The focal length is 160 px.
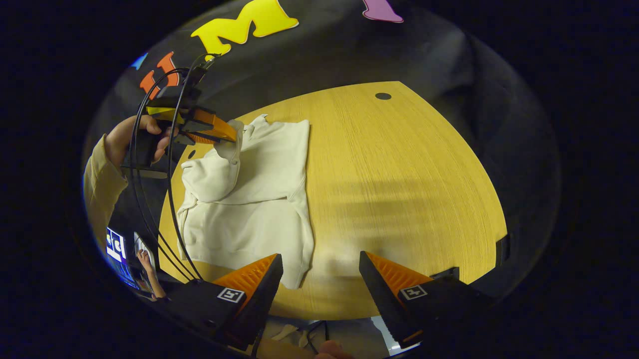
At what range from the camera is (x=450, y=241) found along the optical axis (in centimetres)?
18.8

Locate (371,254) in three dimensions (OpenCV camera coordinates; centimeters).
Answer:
(4.9, 7.8, 13.5)

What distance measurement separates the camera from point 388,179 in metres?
0.283

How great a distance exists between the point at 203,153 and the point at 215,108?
0.247 m

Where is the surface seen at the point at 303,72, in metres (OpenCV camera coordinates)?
(-0.064, -0.487, 0.473)

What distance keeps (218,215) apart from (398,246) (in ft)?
1.262

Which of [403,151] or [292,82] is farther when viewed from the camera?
[292,82]

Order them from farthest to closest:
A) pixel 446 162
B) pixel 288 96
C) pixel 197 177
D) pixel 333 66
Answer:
pixel 288 96 → pixel 333 66 → pixel 197 177 → pixel 446 162

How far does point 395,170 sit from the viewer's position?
0.289 m

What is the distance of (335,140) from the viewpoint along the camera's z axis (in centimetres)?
36.9

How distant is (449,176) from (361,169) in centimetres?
19.2

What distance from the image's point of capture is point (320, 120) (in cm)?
42.9

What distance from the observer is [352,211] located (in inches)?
10.65

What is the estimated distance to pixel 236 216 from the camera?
312mm

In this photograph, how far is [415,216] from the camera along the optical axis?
0.234 metres

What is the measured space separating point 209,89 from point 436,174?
2.762 feet

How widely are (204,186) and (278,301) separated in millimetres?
369

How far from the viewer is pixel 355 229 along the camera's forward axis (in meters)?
0.253

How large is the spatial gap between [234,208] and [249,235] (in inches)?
3.55

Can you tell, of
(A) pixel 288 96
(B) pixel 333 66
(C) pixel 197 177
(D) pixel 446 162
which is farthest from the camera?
(A) pixel 288 96

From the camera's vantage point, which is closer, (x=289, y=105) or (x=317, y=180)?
(x=317, y=180)

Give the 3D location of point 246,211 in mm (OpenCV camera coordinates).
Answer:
(-160, 68, 314)

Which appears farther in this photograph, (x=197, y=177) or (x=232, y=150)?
(x=197, y=177)
